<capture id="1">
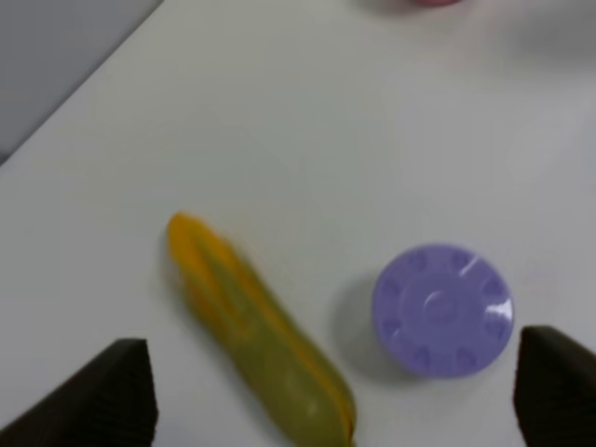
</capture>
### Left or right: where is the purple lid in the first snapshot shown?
right

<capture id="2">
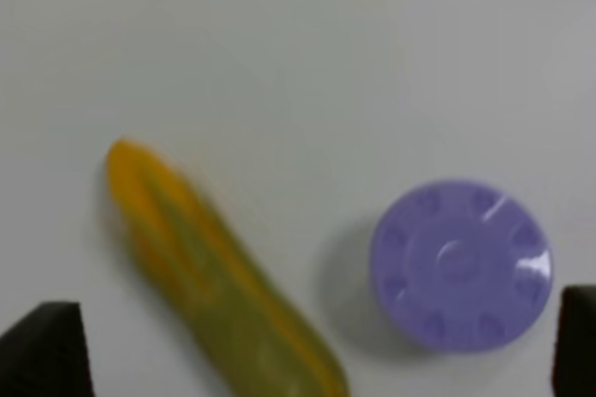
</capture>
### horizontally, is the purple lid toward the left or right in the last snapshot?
right

